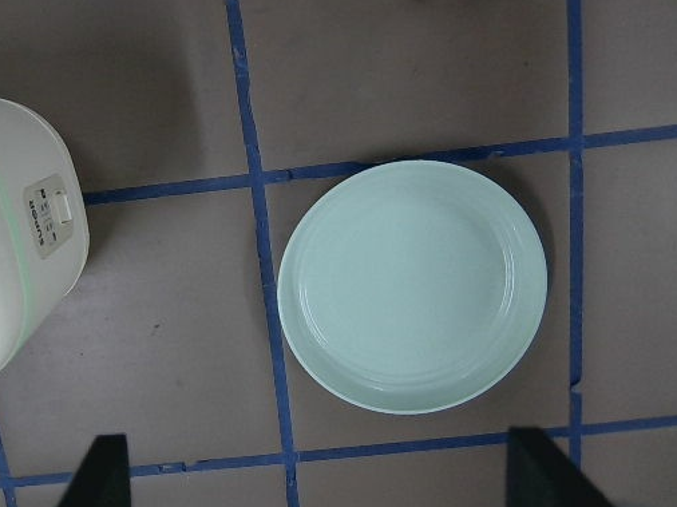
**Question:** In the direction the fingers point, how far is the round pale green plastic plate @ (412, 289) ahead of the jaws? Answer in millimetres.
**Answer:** Still 320 millimetres.

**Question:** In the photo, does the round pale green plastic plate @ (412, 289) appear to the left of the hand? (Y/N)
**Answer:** N

